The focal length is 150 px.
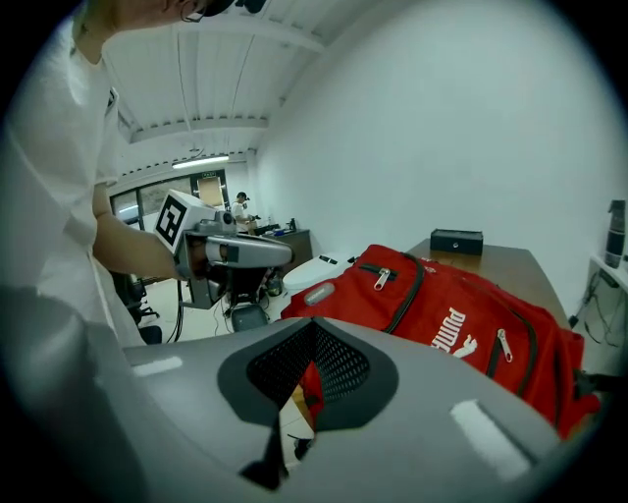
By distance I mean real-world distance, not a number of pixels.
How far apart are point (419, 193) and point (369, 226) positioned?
1.494 feet

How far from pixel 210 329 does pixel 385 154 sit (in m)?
2.195

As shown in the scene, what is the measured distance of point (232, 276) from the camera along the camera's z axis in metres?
0.199

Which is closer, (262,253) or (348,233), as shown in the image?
(262,253)

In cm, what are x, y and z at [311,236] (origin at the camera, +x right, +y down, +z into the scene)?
(-5.3, -15.5, 192.8)

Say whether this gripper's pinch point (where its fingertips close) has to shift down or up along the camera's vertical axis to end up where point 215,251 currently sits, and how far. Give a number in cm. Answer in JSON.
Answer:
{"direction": "up", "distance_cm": 5.0}

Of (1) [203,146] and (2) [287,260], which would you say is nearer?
(2) [287,260]

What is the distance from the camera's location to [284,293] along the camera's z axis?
1.850 m

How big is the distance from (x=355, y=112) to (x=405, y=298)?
4.280 ft

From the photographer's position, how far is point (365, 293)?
22.5 cm

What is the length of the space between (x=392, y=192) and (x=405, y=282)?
875mm

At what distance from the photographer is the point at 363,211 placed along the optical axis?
44.39 inches

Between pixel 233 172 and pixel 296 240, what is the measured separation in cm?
323.3

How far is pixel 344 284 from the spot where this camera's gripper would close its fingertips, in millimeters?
162

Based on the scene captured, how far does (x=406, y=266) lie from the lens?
22.4cm

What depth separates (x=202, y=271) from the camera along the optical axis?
0.535 feet

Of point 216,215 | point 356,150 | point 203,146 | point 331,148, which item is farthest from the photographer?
point 203,146

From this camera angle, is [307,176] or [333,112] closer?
[333,112]

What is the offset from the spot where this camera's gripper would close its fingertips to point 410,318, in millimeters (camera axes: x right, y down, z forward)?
(127, 36, 53)

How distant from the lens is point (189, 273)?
5.67 inches

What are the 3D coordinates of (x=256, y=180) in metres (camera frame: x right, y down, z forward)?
(-1.480, -1.703, 3.399)

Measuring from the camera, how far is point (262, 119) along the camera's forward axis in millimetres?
2125

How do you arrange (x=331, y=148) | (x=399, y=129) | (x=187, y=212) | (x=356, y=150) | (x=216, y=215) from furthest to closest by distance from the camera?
(x=331, y=148) → (x=356, y=150) → (x=399, y=129) → (x=216, y=215) → (x=187, y=212)

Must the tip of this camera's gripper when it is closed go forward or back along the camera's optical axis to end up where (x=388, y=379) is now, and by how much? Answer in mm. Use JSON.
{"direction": "back", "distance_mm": 66}

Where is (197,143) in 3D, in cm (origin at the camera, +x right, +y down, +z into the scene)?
(-245.5, -217.2, 222.5)

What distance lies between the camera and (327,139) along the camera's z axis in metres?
1.204

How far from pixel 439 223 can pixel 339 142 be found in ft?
3.279
